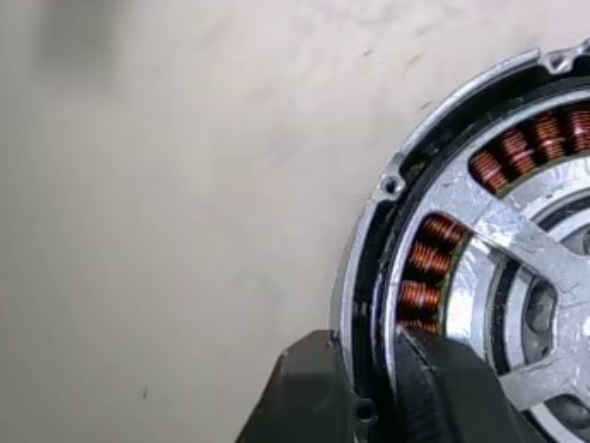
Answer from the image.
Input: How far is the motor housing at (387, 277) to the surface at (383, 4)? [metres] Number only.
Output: 0.058
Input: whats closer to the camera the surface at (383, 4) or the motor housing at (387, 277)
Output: motor housing at (387, 277)
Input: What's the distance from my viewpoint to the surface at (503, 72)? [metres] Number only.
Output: 0.112
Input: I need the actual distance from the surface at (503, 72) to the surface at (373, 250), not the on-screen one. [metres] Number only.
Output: 0.036
